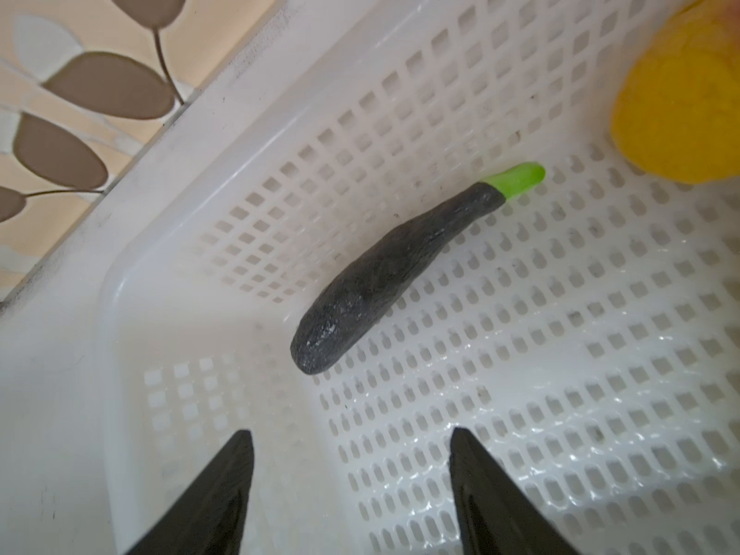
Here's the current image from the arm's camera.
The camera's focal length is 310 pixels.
Relative to the camera, the dark vegetable seen at <376, 283> sits at a depth of 0.167 metres.
The estimated depth of the spot at pixel <369, 520> from the camera is 0.193 metres.
The estimated depth of the white perforated basket seen at <329, 158> from the camera is 0.133 metres.
Measured point to point, the spot at pixel <126, 477> and the dark vegetable seen at <376, 283> are 0.141 metres apart.
The range from the camera to the spot at pixel <126, 477> is 0.133 metres.
The distance between the lens and the spot at pixel <517, 187> is 0.163 metres.
